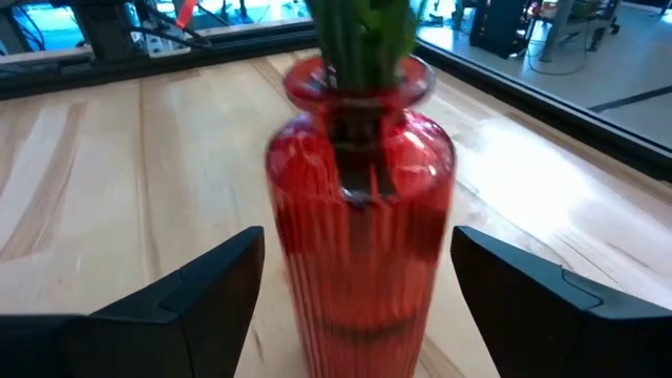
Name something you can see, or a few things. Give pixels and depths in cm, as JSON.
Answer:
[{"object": "red vase", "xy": [358, 227], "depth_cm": 7.7}]

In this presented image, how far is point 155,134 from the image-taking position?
0.318 meters

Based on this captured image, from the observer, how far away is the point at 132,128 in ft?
1.082

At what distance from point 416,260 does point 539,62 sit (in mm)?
3208

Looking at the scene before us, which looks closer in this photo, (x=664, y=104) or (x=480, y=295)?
(x=480, y=295)

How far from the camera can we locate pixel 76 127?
33.4 centimetres

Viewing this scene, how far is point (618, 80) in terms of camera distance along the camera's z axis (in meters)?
2.380

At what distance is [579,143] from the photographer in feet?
0.963

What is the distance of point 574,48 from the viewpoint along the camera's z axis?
288.6cm

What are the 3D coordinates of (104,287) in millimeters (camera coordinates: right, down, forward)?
(-128, 57, 189)

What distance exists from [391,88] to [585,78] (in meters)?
3.058

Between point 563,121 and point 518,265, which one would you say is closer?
point 518,265

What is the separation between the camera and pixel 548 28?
262.7cm

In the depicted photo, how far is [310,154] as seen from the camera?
7.8cm

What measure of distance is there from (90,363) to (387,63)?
6.5 centimetres

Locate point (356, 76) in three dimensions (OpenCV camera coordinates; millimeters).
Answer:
(5, -22, 68)

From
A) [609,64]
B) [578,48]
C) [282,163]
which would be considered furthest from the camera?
[578,48]

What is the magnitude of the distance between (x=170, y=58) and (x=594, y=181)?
1.542 feet
